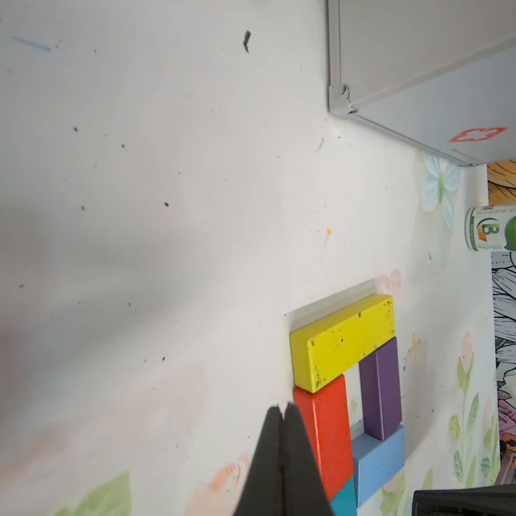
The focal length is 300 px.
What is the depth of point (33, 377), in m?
0.10
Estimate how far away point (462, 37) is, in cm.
13.5
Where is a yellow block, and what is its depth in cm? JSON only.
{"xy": [330, 345], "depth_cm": 17.0}
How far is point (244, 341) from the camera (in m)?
0.15
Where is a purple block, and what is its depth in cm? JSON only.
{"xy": [378, 367], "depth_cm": 20.4}
